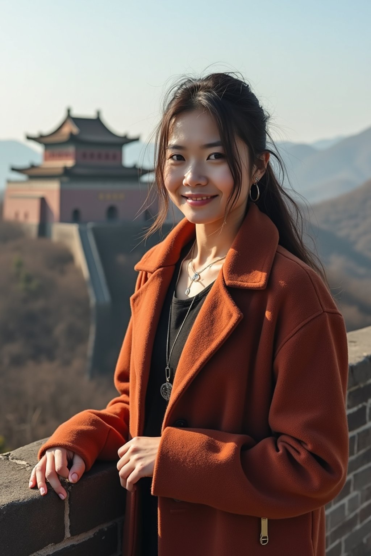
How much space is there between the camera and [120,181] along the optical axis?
22.4m

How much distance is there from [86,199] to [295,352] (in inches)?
835

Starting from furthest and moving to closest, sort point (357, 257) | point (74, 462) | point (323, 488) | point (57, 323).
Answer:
1. point (357, 257)
2. point (57, 323)
3. point (74, 462)
4. point (323, 488)

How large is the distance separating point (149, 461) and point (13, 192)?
2388cm

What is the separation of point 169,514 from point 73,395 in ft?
57.2

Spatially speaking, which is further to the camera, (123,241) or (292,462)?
(123,241)

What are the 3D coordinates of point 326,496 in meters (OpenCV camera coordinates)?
(0.26, 0.40, 1.18)

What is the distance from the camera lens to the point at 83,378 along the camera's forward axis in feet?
63.5

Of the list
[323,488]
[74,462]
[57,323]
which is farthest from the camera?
[57,323]

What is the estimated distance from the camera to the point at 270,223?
53.7 inches

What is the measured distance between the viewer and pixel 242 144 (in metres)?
1.31

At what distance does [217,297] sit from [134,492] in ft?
1.52

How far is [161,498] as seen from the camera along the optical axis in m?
1.27

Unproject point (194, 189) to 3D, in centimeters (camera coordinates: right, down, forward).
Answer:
(2, -18, 132)

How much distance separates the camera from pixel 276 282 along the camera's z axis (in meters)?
1.22

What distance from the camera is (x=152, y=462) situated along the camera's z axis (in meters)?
1.23

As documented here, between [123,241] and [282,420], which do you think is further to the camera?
[123,241]

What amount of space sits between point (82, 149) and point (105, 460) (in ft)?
71.0

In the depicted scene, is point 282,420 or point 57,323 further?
point 57,323

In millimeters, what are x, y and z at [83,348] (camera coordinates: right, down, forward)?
(-3193, 2214, 20266)

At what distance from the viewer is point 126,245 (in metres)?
21.5

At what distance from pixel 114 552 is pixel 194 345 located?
0.61 m

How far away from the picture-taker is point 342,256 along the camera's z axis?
1411 inches
